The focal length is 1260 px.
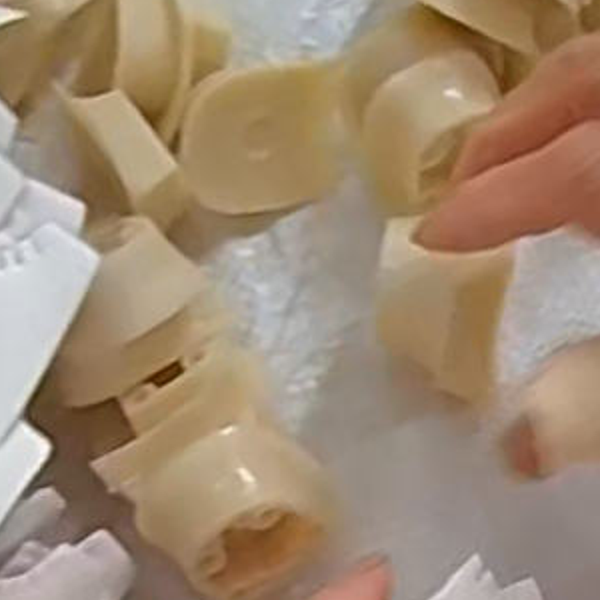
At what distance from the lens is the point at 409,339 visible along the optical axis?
0.302 meters

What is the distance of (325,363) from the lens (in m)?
0.332

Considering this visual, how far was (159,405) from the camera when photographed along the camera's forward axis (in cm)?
29.7

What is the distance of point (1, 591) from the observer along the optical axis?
258mm

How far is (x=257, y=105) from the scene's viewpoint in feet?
1.083

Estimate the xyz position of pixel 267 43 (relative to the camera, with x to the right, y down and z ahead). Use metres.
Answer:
(-0.010, -0.075, 0.371)

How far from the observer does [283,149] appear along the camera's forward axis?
0.339m

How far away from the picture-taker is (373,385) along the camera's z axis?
330 mm

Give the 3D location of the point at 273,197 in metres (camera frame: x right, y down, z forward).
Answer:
(-0.007, -0.028, 0.343)

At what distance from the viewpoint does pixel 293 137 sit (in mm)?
338

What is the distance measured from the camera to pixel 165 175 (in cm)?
31.4
